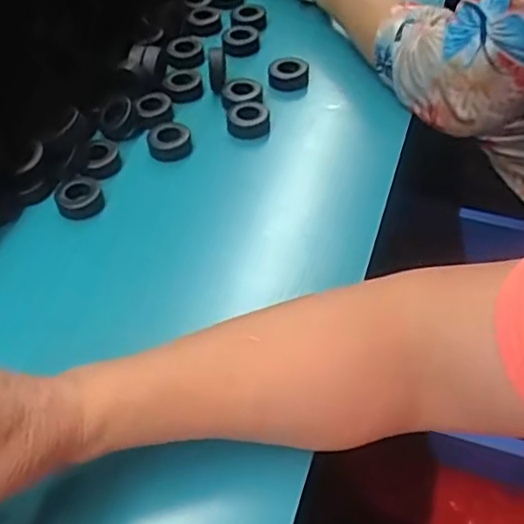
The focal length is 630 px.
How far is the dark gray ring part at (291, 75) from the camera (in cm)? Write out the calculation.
Opposite edges: (268, 75), (308, 75)
True size ~ 3.8 cm
Size in pixels = 308 - 268 = 40 px
Depth = focal length * true size / size in pixels = 630 * 3.8 / 40 = 59.9 cm
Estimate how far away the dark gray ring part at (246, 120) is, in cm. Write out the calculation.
Opposite edges: (226, 120), (270, 120)
True size ~ 3.8 cm
Size in pixels = 270 - 226 = 44 px
Depth = focal length * true size / size in pixels = 630 * 3.8 / 44 = 54.4 cm
